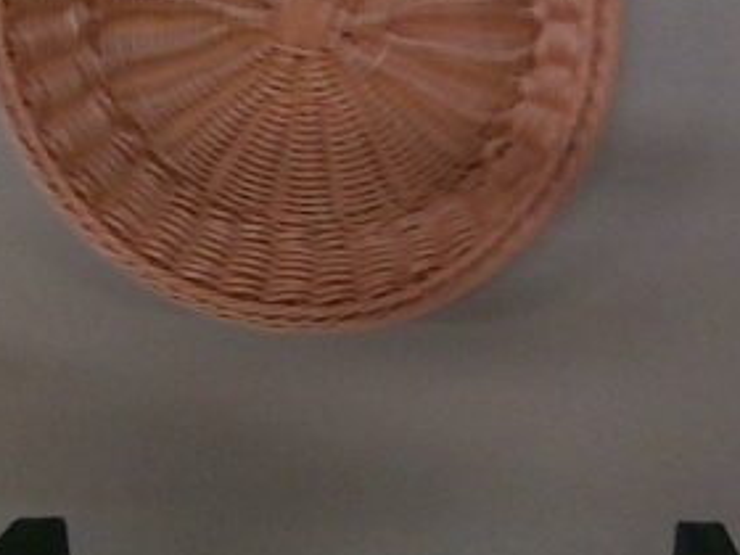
Question: Give the depth of the spot at [289, 482] relative to the camera. Use m.
Answer: 0.603 m

Question: How far off is the spot at [662, 159] from whoever took this picture, in m?
Answer: 0.511 m

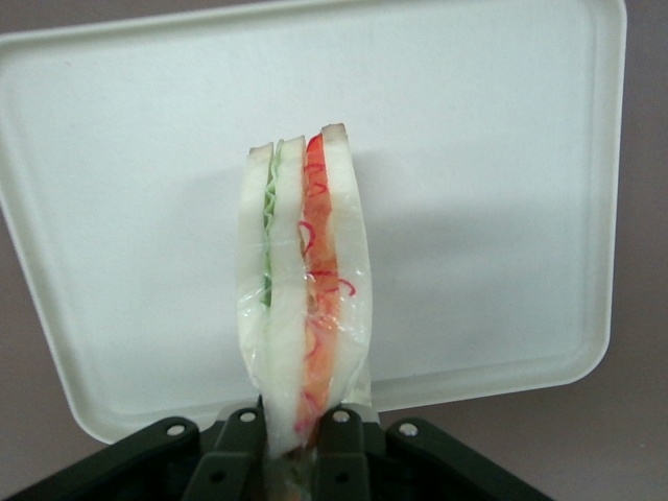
Question: Give the depth of the spot at [27, 28] relative to the camera. Use m.
Answer: 0.229 m

Question: How far off is the spot at [476, 157] from whoever took this picture, in m?
Answer: 0.257 m

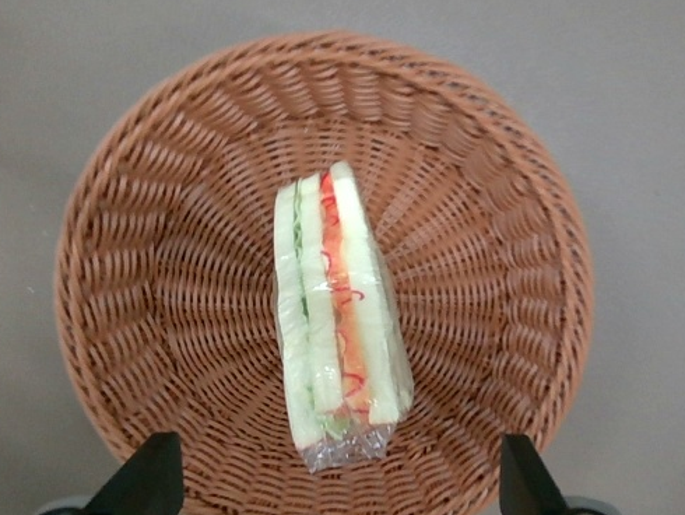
Question: Give the depth of the spot at [411, 107] relative to the camera. Use m.
Answer: 0.293 m

Question: How far off is the spot at [684, 312] from whoever took this picture, in m?
Answer: 0.336 m

